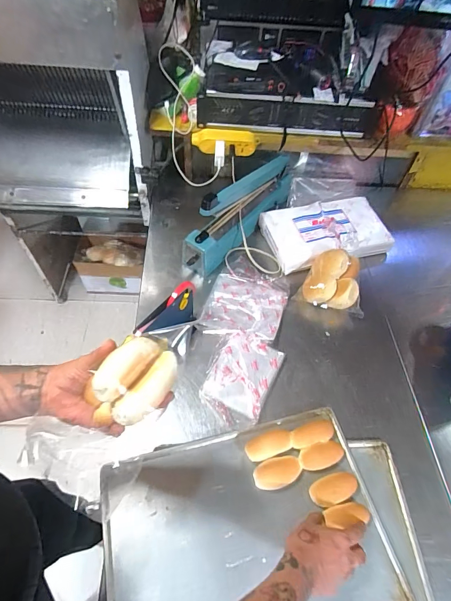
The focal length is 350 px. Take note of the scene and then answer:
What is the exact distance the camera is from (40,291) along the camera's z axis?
164.3cm

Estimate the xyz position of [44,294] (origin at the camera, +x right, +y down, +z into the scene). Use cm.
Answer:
(-85.4, -2.9, 163.0)

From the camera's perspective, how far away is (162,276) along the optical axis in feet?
2.89

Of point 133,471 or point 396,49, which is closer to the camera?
point 133,471

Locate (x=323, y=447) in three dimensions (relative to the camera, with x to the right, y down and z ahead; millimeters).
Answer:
(178, 266, 624)

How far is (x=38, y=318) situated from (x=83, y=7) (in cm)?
128.9

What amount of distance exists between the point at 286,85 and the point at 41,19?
527 mm

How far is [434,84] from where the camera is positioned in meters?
0.77

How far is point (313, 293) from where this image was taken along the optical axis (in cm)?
81.6

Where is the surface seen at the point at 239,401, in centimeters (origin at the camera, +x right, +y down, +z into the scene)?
(2.8, 20.0, 68.3)

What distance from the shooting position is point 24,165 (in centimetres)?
102.5

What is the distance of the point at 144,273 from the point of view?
34.90 inches

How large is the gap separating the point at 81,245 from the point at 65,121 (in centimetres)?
66.4

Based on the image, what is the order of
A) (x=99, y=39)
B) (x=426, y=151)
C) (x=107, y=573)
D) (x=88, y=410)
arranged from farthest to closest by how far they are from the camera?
(x=426, y=151) → (x=99, y=39) → (x=107, y=573) → (x=88, y=410)

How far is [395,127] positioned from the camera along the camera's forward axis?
34.90 inches

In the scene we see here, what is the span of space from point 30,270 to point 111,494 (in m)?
1.41

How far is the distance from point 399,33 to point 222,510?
3.329 feet

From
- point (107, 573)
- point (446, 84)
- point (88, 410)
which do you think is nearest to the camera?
point (88, 410)

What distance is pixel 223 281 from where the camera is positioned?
86.1cm

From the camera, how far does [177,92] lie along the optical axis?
0.88 m

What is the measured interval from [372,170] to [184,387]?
846 millimetres

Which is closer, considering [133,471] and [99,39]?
[133,471]
